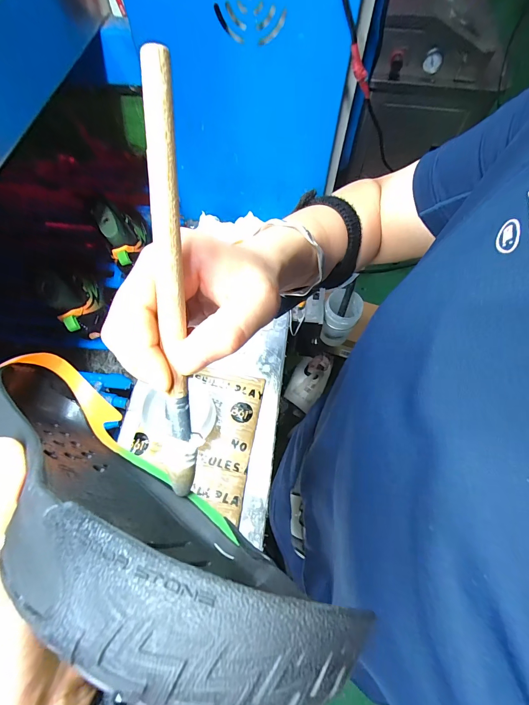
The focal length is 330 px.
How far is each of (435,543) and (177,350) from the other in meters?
0.126

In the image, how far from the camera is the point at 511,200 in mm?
156

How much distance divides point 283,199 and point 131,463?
1.964ft

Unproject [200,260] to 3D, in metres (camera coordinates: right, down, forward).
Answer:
(-0.029, -0.042, 0.149)

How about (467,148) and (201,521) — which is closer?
(201,521)

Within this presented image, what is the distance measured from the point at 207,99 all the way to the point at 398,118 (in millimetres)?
981

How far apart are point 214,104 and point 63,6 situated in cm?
20.8

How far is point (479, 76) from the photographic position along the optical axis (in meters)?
1.097

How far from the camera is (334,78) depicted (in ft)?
1.545

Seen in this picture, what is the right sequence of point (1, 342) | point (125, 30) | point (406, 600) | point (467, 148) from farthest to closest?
point (1, 342) → point (125, 30) → point (467, 148) → point (406, 600)

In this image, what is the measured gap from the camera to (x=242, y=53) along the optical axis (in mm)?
449

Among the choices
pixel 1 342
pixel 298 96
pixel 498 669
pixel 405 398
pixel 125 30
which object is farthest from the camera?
pixel 1 342

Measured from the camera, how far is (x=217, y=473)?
471 millimetres

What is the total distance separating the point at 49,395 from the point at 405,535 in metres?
0.234

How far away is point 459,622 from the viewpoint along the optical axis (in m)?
0.107

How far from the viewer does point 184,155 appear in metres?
0.565

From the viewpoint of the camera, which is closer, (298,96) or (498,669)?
(498,669)

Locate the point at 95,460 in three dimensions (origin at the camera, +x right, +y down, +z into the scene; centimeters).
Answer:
(-9.8, 6.3, 19.1)

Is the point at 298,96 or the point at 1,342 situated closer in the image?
the point at 298,96

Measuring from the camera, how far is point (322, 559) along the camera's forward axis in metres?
0.260

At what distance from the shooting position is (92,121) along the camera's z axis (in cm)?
61.3

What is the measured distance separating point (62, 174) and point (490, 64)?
1355 mm

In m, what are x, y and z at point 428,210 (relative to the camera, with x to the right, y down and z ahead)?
(0.120, -0.104, 0.240)
